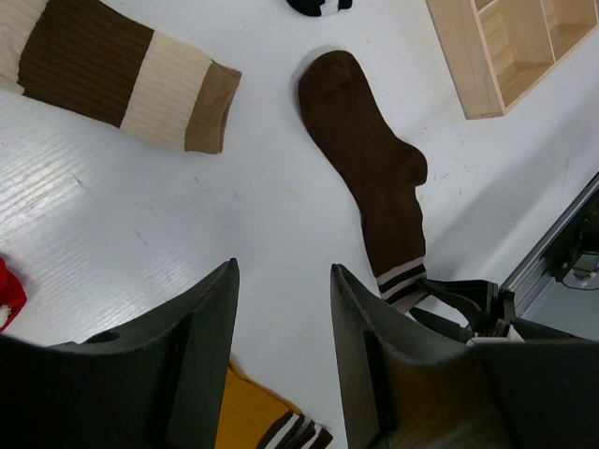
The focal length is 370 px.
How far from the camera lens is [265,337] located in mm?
364

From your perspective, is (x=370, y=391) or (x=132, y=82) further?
(x=132, y=82)

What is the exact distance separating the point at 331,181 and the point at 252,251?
108 mm

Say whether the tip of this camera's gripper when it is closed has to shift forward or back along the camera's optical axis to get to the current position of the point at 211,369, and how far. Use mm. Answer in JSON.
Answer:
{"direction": "back", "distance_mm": 45}

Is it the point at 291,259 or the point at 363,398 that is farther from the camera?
the point at 291,259

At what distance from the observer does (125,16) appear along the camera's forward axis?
0.265m

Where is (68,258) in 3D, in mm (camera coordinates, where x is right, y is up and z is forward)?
(-172, -24, 272)

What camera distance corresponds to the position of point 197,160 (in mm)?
307

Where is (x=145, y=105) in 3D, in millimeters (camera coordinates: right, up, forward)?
(-115, 92, 274)

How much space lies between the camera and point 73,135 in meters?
0.261

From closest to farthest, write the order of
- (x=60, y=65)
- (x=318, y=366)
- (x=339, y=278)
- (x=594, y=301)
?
(x=339, y=278) → (x=60, y=65) → (x=318, y=366) → (x=594, y=301)

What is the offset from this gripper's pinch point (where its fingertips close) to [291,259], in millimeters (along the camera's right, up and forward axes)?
(-1, -15, 216)

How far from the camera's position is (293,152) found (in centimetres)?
34.8

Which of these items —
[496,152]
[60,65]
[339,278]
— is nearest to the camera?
[339,278]

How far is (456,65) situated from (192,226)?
0.346 m

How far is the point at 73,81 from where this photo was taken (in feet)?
0.826

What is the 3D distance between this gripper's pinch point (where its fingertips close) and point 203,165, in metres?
0.190

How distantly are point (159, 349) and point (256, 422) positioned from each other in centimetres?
34.9

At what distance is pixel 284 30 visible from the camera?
325 mm

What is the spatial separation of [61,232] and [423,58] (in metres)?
0.395

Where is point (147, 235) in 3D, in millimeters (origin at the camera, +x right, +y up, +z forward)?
(-122, -7, 296)

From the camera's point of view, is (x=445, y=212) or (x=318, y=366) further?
(x=445, y=212)

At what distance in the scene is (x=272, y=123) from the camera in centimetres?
33.4

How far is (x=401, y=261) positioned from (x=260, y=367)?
20.0 cm

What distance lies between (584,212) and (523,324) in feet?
1.302

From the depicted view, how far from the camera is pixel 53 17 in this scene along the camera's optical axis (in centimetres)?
23.9

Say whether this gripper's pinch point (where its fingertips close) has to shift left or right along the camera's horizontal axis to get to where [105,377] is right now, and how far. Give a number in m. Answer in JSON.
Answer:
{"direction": "left", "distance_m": 0.020}
